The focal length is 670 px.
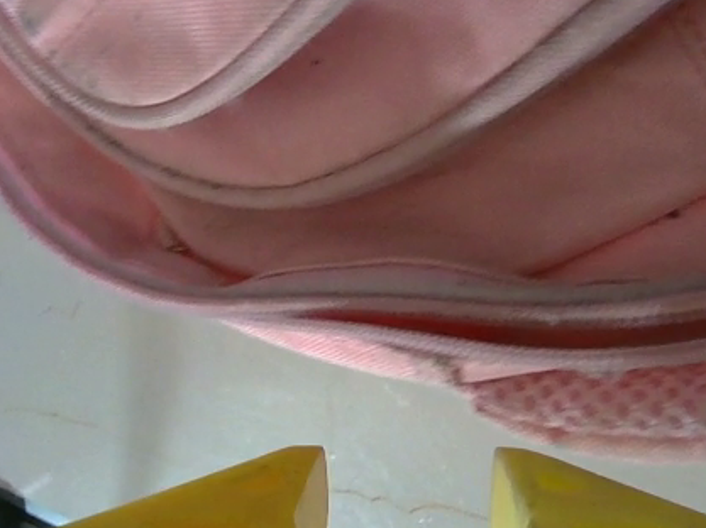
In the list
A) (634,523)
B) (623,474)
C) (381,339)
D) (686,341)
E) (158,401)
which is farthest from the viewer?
(158,401)

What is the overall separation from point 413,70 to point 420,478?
135 millimetres

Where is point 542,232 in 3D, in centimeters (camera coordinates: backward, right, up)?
(-11.7, 3.4, 0.6)

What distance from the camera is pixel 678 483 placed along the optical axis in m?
0.162

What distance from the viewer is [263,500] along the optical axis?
0.251 ft

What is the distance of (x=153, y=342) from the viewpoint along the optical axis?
24.8 cm

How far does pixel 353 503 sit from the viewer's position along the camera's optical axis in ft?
0.721

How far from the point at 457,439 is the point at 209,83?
12.3 cm

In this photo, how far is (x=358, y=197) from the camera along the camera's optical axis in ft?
0.424

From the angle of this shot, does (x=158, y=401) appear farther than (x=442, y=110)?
Yes

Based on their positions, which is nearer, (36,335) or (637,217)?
(637,217)

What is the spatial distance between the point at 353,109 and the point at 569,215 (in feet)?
0.140

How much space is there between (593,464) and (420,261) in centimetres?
8.7

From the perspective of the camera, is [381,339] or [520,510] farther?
[381,339]

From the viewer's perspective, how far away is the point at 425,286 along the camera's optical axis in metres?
0.116

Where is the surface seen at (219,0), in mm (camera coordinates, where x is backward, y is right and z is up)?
(-110, -22, 44)

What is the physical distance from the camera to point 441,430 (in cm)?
19.4

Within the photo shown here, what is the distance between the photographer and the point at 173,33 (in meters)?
0.118

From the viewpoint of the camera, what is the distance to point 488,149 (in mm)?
115

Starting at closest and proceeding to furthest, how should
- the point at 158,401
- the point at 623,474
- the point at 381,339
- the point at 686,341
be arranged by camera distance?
the point at 686,341
the point at 381,339
the point at 623,474
the point at 158,401

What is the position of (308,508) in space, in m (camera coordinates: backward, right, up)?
(-0.081, -0.005, -0.029)

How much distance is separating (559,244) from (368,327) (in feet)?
0.123
